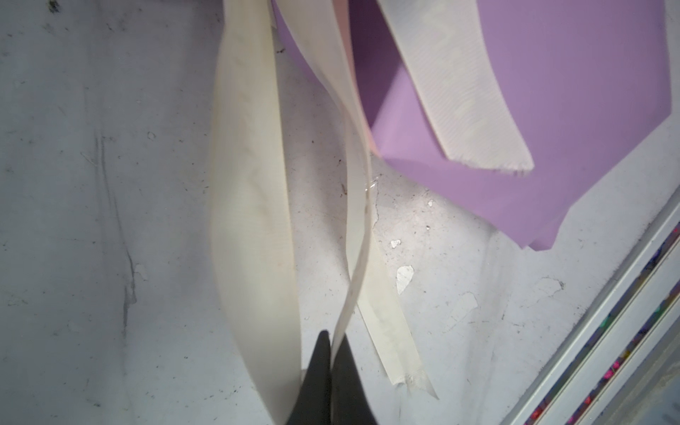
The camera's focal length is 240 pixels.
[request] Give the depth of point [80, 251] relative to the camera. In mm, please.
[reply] 144 millimeters
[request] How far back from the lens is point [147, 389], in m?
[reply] 0.160 meters
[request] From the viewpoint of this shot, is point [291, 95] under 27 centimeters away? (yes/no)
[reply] yes
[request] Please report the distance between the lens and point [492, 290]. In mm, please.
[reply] 161 millimeters
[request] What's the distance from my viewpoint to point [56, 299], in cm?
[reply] 14.7 centimeters
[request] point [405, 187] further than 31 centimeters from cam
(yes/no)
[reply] no
